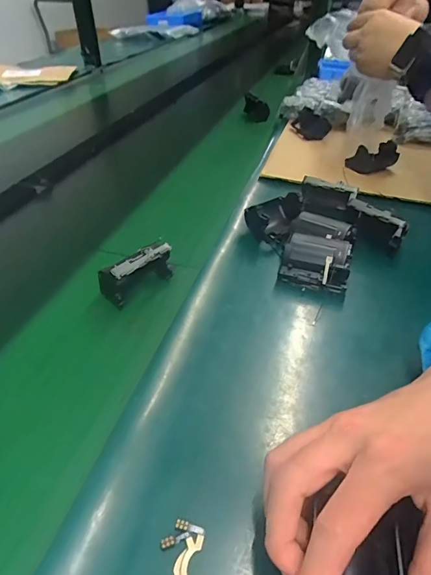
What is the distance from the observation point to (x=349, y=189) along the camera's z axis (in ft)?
1.610

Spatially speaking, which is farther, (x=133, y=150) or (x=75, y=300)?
(x=133, y=150)

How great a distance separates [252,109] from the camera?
0.832 meters

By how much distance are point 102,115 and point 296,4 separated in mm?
1519

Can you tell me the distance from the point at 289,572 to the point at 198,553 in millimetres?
57

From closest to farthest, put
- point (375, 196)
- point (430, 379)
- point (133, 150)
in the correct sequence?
point (430, 379) → point (375, 196) → point (133, 150)

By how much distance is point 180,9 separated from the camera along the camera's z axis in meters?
1.864

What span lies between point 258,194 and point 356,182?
186mm

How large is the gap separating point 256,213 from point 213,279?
0.319 ft

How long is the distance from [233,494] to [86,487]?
92 mm

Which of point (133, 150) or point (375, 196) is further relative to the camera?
point (133, 150)

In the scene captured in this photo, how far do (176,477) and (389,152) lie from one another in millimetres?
575

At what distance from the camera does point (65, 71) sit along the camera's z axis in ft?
3.707

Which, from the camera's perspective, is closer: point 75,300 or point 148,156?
point 75,300

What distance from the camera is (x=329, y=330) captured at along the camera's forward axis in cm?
36.6

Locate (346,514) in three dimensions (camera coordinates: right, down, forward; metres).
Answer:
(0.061, 0.105, 0.183)

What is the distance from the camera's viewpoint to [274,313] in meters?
0.377

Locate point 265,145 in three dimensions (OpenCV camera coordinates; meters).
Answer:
(0.091, -0.262, 0.726)

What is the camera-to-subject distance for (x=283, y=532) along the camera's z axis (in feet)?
0.643

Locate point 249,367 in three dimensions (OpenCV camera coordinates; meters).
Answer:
(0.028, 0.066, 0.327)

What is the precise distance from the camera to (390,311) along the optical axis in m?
0.401

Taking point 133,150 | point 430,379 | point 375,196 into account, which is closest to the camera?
point 430,379

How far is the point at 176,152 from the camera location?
1336mm
